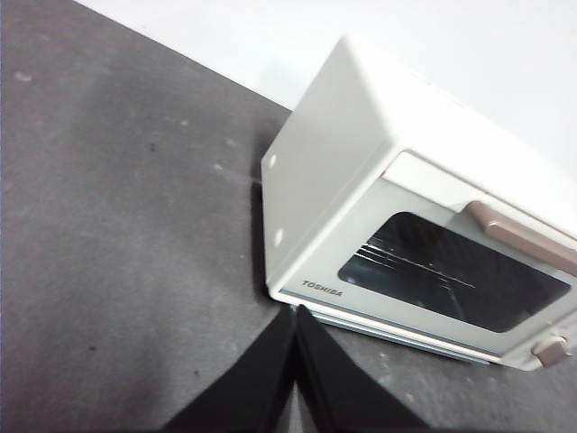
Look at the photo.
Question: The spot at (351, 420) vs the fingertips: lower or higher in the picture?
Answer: lower

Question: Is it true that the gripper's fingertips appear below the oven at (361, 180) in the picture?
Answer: yes

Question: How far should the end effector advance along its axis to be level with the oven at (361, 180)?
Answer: 16.9 centimetres

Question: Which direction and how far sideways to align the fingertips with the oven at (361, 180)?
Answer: 4.4 centimetres right

